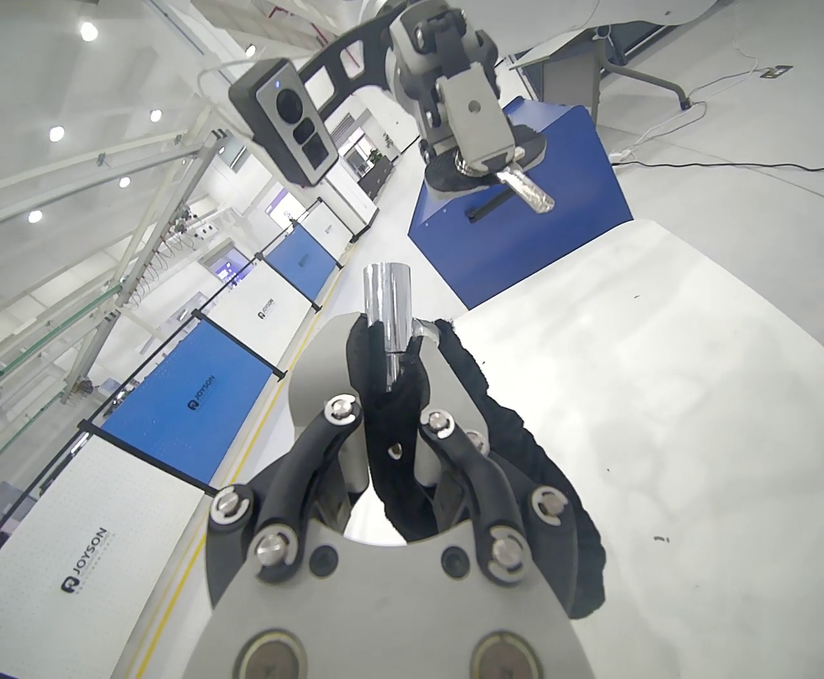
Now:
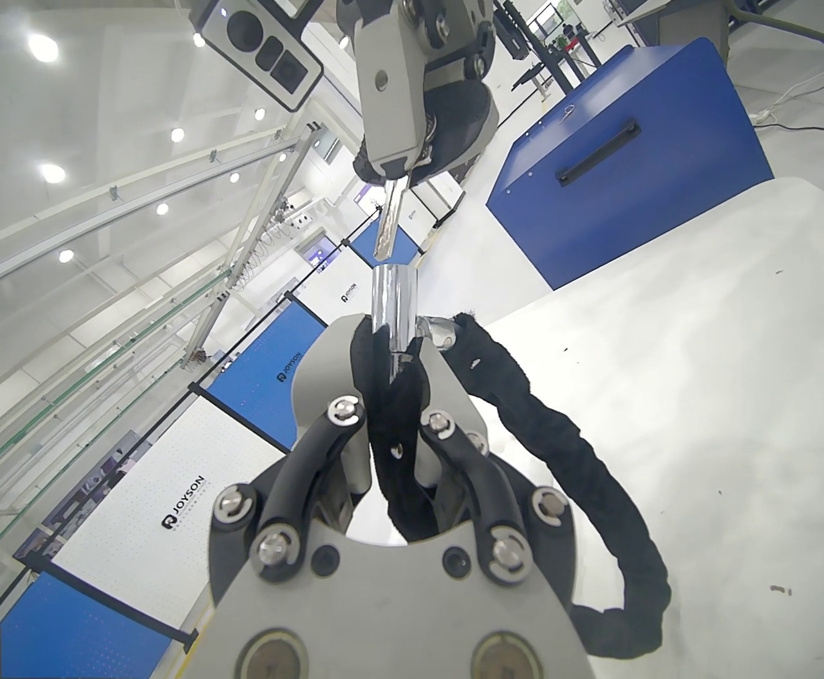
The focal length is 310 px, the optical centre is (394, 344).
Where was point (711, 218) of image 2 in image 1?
[586, 252]
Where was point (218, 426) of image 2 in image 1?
[118, 468]
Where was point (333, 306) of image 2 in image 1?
[249, 324]
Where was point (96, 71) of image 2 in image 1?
out of view
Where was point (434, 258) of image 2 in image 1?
[353, 273]
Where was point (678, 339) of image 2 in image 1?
[568, 351]
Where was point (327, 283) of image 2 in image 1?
[241, 299]
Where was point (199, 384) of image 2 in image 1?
[92, 422]
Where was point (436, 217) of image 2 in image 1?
[352, 232]
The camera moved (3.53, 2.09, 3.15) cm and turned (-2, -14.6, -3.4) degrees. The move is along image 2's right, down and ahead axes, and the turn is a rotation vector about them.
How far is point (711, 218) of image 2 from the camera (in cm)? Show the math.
Match in image 1: (586, 252)
Lens distortion: too large to triangulate
Depth ≈ 43.0 cm
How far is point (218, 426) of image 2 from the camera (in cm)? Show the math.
Match in image 1: (118, 468)
Lens distortion: too large to triangulate
Depth ≈ 255.0 cm
